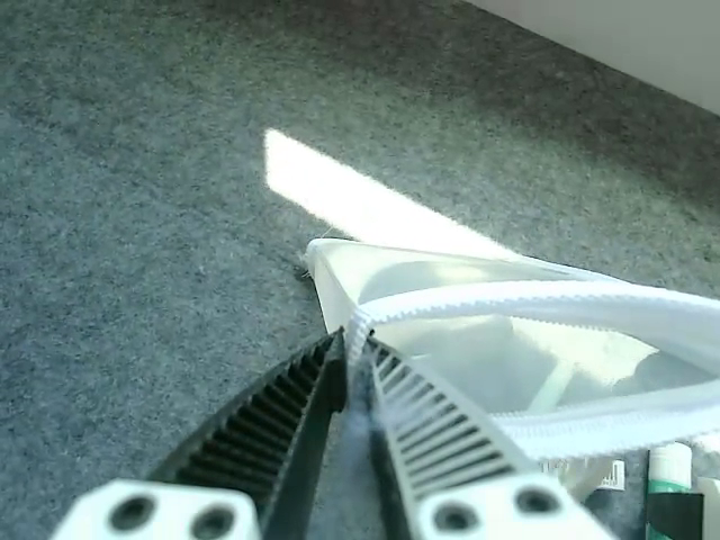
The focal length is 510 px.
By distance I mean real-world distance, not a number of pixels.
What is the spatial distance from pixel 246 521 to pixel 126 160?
313 millimetres

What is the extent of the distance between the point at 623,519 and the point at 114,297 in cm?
30.4

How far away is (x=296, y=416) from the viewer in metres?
0.104

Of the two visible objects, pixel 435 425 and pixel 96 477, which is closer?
pixel 435 425

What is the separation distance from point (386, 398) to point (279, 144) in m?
0.277

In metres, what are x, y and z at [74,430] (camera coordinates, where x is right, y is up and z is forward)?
(-0.145, -0.081, 0.260)

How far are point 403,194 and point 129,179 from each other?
178 mm

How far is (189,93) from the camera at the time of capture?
36.2 cm

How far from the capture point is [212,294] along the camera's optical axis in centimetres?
30.0

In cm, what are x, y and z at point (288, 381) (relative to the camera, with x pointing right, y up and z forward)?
(-1.6, -2.4, 11.3)

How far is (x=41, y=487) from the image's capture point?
0.247 metres

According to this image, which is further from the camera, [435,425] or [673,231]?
[673,231]

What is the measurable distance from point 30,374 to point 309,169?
0.664 feet

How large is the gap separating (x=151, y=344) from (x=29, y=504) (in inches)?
3.64

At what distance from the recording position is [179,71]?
37.0 centimetres

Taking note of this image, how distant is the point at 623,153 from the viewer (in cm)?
38.3

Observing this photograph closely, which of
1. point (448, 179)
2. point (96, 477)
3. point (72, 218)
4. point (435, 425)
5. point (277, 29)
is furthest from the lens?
point (277, 29)

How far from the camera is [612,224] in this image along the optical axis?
35.4 centimetres

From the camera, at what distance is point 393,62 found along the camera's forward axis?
39.8 cm

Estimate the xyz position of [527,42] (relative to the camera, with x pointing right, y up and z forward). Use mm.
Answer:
(140, 191, 424)

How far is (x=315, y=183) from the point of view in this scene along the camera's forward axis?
0.341 metres

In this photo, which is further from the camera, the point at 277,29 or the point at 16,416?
the point at 277,29

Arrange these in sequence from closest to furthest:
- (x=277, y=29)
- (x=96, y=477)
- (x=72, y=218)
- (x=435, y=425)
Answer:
(x=435, y=425) < (x=96, y=477) < (x=72, y=218) < (x=277, y=29)
